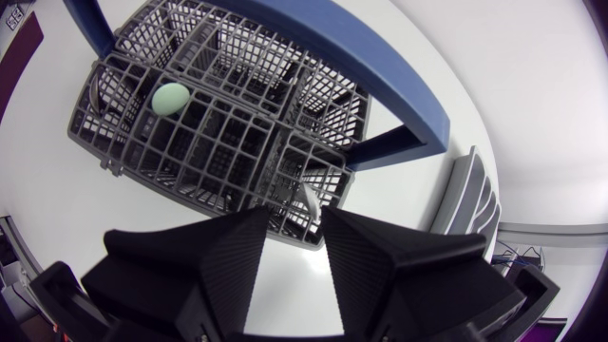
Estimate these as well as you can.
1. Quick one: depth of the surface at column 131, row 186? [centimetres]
20.4 centimetres
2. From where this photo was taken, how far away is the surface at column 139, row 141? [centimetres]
11.3 centimetres
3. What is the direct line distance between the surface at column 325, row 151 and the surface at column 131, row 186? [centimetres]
22.9 centimetres
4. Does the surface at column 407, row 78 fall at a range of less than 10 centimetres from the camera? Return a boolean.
true
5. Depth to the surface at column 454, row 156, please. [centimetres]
38.7 centimetres
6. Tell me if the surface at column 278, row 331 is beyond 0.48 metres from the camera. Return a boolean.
false
